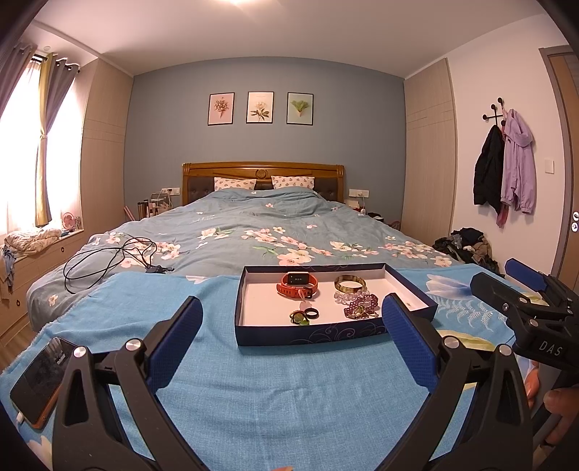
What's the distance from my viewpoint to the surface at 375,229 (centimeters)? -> 126.4 centimeters.
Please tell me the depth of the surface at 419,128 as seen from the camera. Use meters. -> 2.075 meters.
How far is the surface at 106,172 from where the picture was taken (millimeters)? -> 1840 millimeters.
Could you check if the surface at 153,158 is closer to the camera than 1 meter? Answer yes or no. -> No.
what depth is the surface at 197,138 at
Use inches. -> 86.8 inches.
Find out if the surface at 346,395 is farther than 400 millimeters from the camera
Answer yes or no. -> No.
